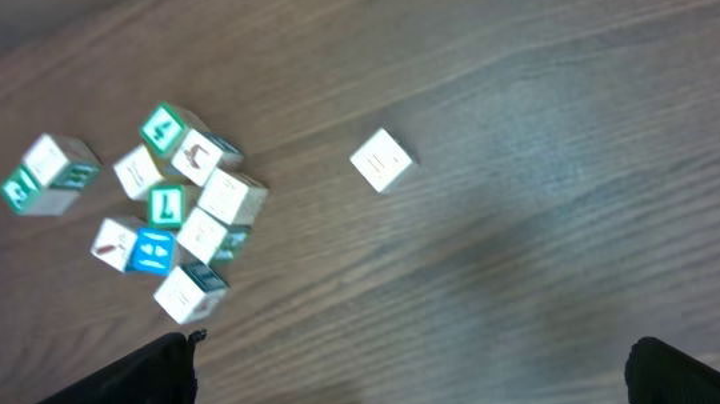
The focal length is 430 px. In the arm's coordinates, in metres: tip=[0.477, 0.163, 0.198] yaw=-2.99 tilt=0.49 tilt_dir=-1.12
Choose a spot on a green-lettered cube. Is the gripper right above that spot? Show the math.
Green-lettered cube: pixel (172, 120)
Spot straight below the gripper: (469, 260)
Error right in the picture ≈ -0.210 m
Error up in the picture ≈ 0.099 m
Picture right, in the arm's axes = (cos(yaw), sin(yaw)) = (cos(-2.99), sin(-2.99)) = (-0.989, -0.151)
Picture up, in the arm's axes = (-sin(yaw), cos(yaw)) = (0.151, -0.989)
Move = error right · picture right + error up · picture up = -0.210 · (-0.989, -0.151) + 0.099 · (0.151, -0.989) = (0.223, -0.066) m
Goal = tip + move = (0.477, 0.163) + (0.223, -0.066) = (0.700, 0.097) m
Length of the move = √(0.223² + (-0.066)²) = 0.233 m
Lined up (within 0.02 m)? 0.233 ≥ 0.02, so no
